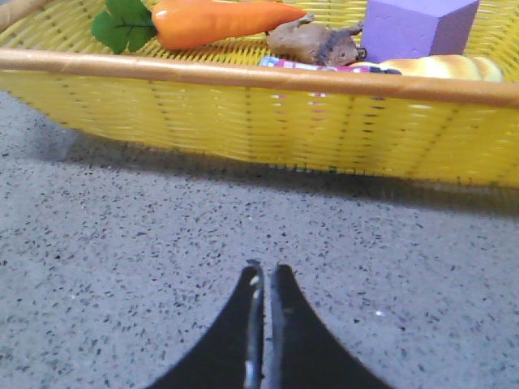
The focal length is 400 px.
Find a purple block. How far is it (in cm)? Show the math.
Pixel: (402, 28)
Opposite edges: (363, 31), (469, 31)
Size in pixels = 469 − 363 = 106 px
Actual size ≈ 8.1 cm
Depth = focal length × actual size / size in pixels = 400 × 8.1 / 106 = 30.6 cm
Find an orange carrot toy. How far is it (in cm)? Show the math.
Pixel: (182, 23)
Opposite edges: (92, 26), (276, 26)
Size in pixels = 276 − 92 = 184 px
Actual size ≈ 15.7 cm
Depth = focal length × actual size / size in pixels = 400 × 15.7 / 184 = 34.1 cm
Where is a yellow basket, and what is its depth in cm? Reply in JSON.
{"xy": [206, 100], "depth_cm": 18.1}
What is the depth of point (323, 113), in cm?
17.7
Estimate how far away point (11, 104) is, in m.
0.284
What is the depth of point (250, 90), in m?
0.170
